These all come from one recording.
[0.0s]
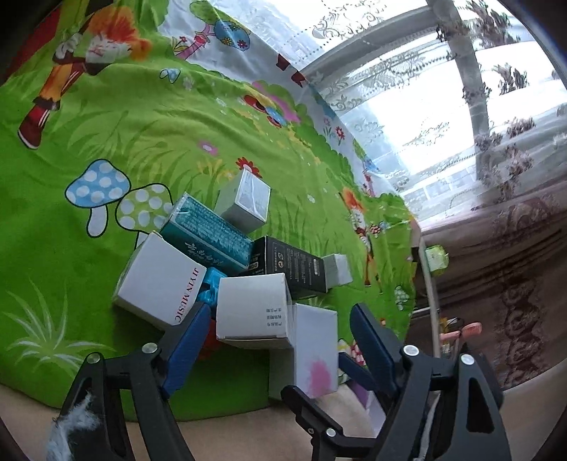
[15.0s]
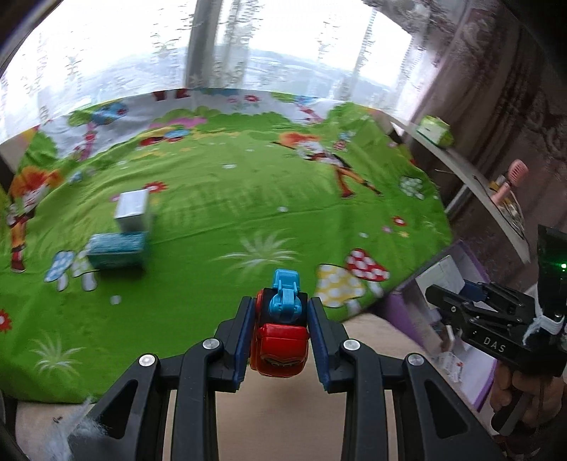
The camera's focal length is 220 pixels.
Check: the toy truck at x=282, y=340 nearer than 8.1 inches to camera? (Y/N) Y
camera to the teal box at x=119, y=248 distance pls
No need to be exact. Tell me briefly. Depth: 7 inches.
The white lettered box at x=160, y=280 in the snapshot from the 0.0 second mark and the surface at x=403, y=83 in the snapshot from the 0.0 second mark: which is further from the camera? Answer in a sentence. The surface at x=403, y=83 in the snapshot from the 0.0 second mark is further.
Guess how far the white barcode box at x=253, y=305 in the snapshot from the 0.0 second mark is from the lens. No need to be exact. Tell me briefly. That's 5 inches.
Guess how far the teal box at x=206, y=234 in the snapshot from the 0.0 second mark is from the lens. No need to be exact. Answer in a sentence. The camera is 6 inches from the teal box at x=206, y=234 in the snapshot from the 0.0 second mark.
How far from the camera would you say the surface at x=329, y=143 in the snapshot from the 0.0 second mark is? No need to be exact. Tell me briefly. It's 21 inches away.
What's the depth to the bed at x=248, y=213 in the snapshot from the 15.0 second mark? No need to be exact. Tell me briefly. It's about 11 inches away.
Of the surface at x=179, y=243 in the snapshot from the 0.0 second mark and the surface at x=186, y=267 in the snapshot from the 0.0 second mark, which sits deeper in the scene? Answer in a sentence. The surface at x=179, y=243 in the snapshot from the 0.0 second mark is the more distant one.
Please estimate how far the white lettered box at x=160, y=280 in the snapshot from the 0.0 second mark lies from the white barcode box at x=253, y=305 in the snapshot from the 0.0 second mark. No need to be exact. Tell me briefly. The distance is about 2 inches.
